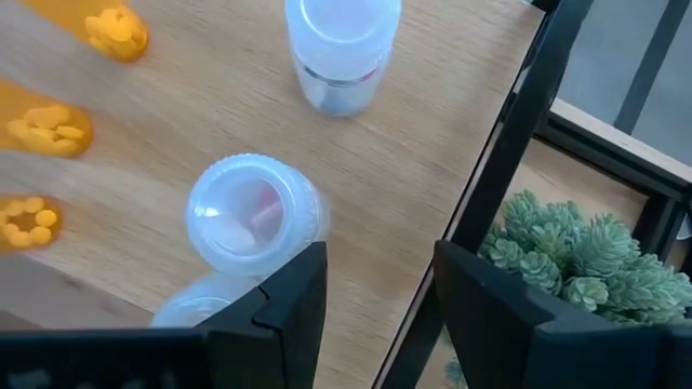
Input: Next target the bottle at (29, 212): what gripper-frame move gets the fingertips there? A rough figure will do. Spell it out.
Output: left fourteen centimetres; up zero centimetres; forward three centimetres
